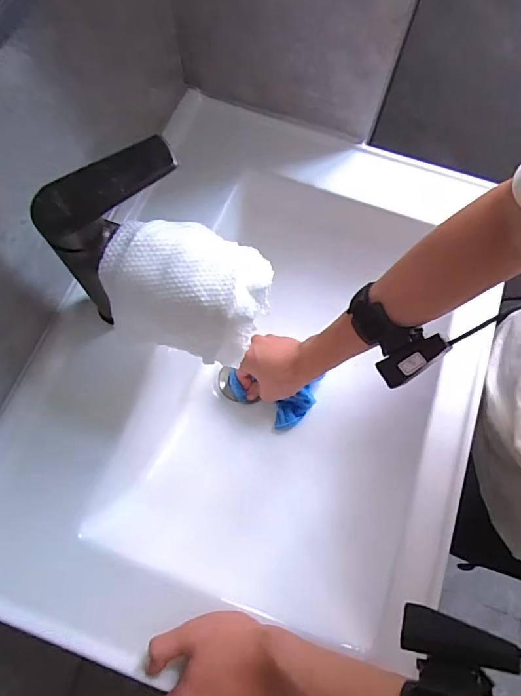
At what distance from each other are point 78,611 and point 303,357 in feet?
1.017

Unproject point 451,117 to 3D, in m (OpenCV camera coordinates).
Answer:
(0.405, -0.487, 0.936)

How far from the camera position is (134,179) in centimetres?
30.4

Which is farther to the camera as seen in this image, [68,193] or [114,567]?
[114,567]

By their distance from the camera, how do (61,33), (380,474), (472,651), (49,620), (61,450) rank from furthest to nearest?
(380,474), (61,450), (49,620), (61,33), (472,651)

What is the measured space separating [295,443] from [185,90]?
467mm

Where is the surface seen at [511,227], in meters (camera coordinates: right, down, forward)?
(0.185, -0.088, 0.326)

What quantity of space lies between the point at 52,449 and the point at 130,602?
0.539 feet

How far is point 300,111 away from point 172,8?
0.573 ft

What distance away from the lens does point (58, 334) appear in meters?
0.460

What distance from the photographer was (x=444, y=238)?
1.190 feet

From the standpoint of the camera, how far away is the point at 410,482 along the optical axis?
0.498 metres

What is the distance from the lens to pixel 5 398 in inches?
16.26

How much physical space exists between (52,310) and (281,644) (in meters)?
0.362

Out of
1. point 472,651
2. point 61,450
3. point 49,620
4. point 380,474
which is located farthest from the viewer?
point 380,474

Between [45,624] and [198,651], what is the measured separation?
134mm

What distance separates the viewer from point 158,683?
361 millimetres

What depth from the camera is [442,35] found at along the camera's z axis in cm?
78.6

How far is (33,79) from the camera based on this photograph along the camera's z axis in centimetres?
32.4

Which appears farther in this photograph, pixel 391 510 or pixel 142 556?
pixel 391 510

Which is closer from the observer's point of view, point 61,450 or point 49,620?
point 49,620

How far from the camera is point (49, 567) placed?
0.392 metres

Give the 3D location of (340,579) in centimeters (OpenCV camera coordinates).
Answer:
(7.8, 22.4, 42.9)
